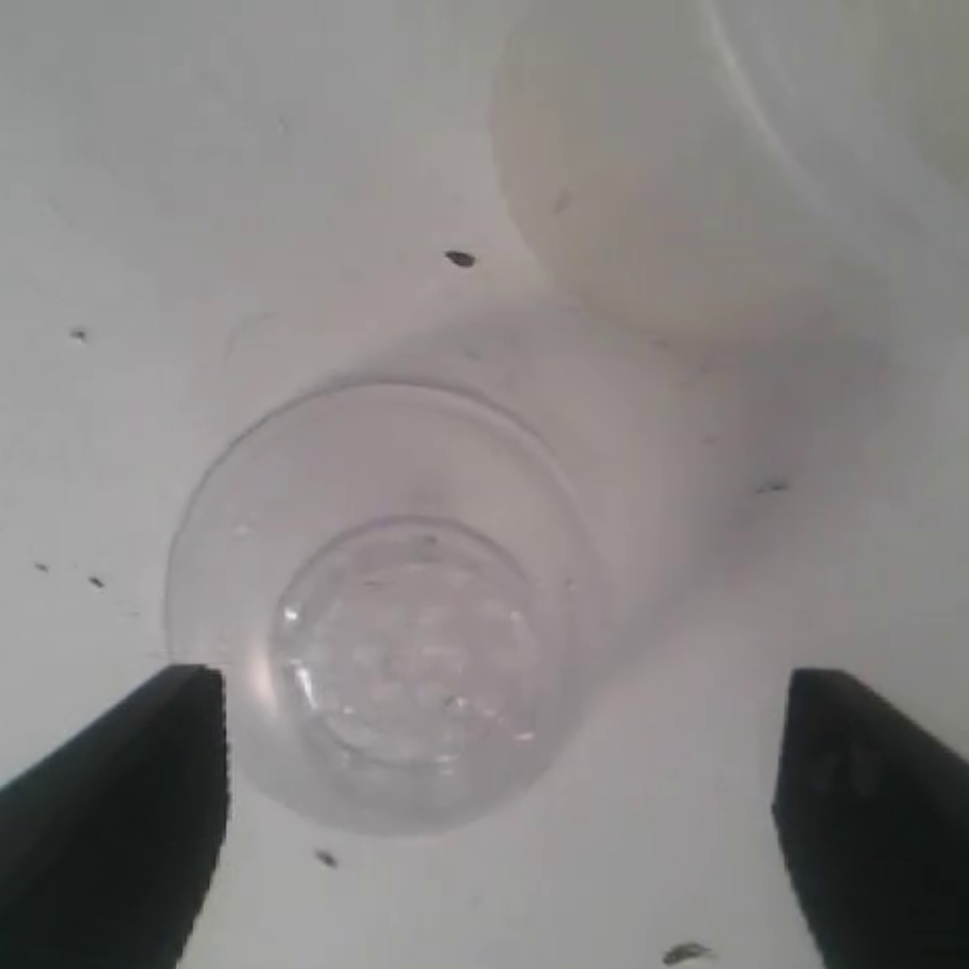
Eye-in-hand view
Input: Shift needed to aim at the wide frosted plastic tumbler at (866,164), excluding any forward motion? Reply in plain English.
Output: Getting the TCP in line with the wide frosted plastic tumbler at (866,164) takes 8.3 cm to the right and 5.1 cm up.
Input: How far must I push the gripper forward so the fingertips line up with the wide frosted plastic tumbler at (866,164)? Reply in plain English.
Output: Counting only the direction the gripper points, the wide frosted plastic tumbler at (866,164) is ahead of the jaw tips by 13.8 cm.
